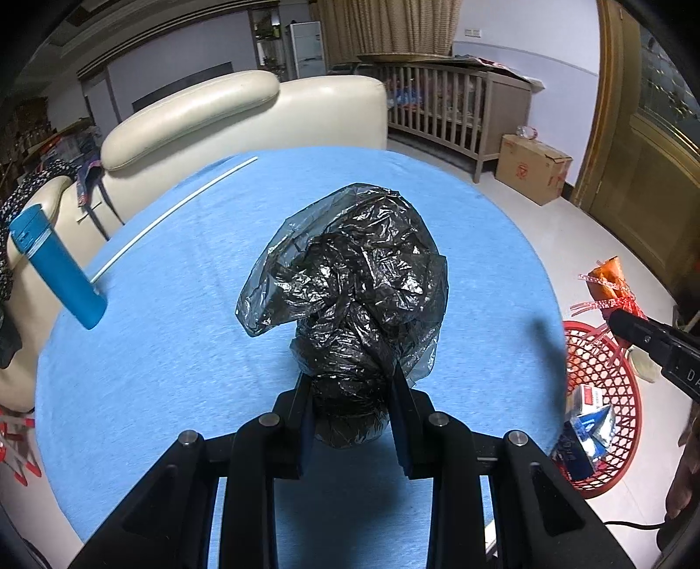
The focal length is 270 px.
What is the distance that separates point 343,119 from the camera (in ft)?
2.254

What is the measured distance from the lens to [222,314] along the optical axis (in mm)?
274

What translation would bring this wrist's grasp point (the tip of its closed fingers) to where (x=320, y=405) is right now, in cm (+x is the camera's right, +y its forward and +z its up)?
(-1.1, -2.9, -0.7)

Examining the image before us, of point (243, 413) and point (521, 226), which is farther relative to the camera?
point (521, 226)

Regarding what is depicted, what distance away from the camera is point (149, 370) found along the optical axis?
232mm

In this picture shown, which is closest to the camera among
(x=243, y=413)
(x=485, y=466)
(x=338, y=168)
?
(x=485, y=466)

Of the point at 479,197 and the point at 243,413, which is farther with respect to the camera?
the point at 479,197

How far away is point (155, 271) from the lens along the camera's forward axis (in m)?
0.342

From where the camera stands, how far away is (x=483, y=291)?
0.864 feet

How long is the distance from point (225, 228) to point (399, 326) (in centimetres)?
38.0

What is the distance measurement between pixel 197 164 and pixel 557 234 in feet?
6.052

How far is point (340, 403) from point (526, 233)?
1628 millimetres

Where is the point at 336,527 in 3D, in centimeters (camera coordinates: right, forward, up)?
(-0.9, 14.1, -16.1)

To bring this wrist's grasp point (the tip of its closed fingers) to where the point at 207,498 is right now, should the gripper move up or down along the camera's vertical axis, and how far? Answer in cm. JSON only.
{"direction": "down", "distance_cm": 2.1}

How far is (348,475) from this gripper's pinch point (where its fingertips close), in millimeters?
100

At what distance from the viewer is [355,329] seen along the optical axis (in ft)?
0.318

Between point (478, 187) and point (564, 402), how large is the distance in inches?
72.99

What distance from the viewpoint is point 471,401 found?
19.4 cm

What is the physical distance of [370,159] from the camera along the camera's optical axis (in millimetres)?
512

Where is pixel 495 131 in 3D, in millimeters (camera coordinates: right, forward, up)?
(1012, 1388, 1169)

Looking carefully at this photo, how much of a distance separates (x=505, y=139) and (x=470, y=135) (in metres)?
0.267

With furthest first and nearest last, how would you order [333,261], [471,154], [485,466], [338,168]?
[471,154] > [338,168] > [333,261] > [485,466]

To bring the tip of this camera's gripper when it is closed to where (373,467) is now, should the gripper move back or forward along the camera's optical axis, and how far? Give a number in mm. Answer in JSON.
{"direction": "forward", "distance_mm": 39}

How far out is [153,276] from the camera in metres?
0.333

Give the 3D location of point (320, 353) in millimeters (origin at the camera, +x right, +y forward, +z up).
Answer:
(-10, 98, -20)

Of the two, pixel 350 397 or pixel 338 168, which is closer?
pixel 350 397

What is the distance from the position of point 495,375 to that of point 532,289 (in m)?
0.126
